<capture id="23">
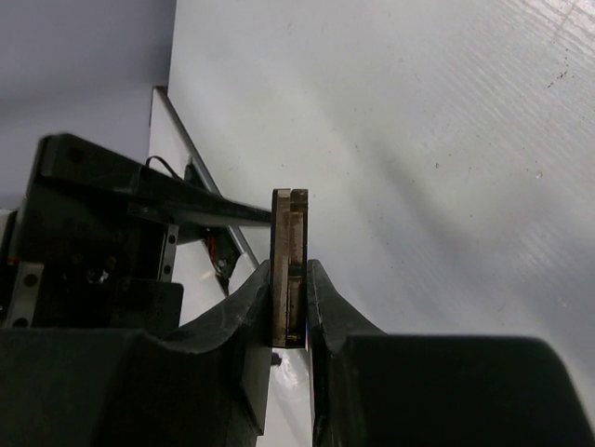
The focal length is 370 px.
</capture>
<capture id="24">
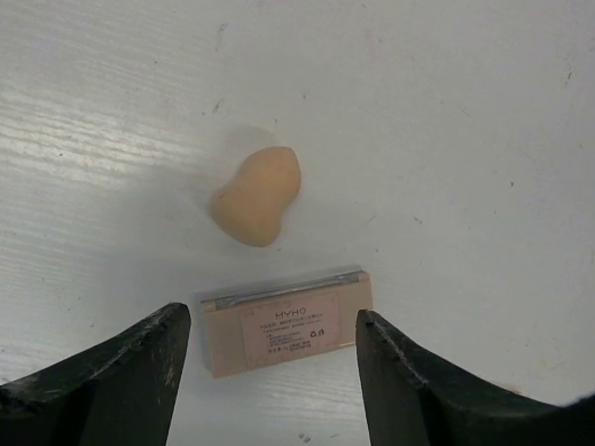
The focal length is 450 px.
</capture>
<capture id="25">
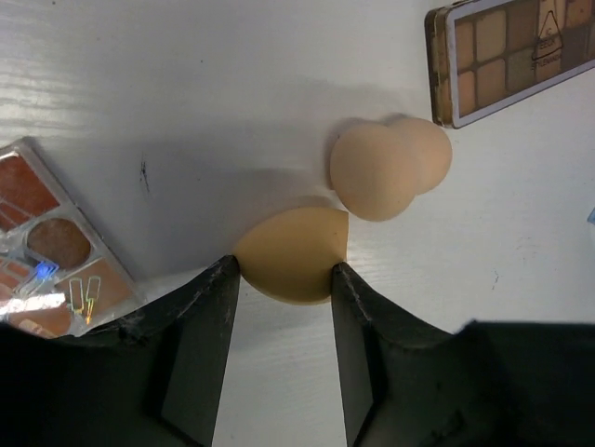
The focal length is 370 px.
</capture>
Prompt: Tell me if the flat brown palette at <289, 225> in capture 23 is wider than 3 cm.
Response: no

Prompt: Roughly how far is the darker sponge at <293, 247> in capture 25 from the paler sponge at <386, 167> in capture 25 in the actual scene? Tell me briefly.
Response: About 4.6 cm.

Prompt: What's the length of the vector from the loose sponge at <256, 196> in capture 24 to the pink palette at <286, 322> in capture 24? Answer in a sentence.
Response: I'd say 8.0 cm.

